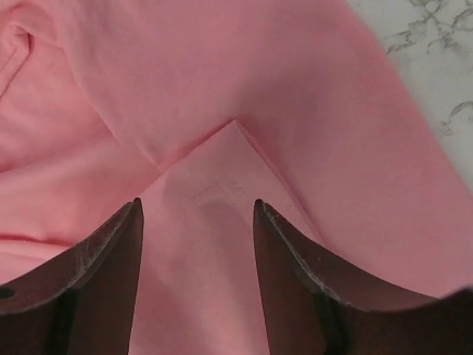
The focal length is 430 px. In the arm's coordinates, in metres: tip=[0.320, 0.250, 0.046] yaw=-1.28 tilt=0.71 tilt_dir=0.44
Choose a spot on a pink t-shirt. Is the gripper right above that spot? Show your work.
Pink t-shirt: pixel (72, 54)
Spot straight below the gripper: (203, 196)
Offset right in the image ≈ -0.054 m
Offset up in the image ≈ 0.057 m
Image right, in the arm's axes = (cos(yaw), sin(yaw)) = (cos(-1.28), sin(-1.28)) = (0.287, -0.958)
Image up, in the arm's axes = (-sin(yaw), cos(yaw)) = (0.958, 0.287)
Move = offset right × image right + offset up × image up = -0.054 × (0.287, -0.958) + 0.057 × (0.958, 0.287) = (0.039, 0.068) m
New position = tip + move = (0.320, 0.250) + (0.039, 0.068) = (0.359, 0.318) m
Distance to move = √(0.039² + 0.068²) = 0.078 m
Lined up (within 0.02 m)? 0.078 ≥ 0.02, so no
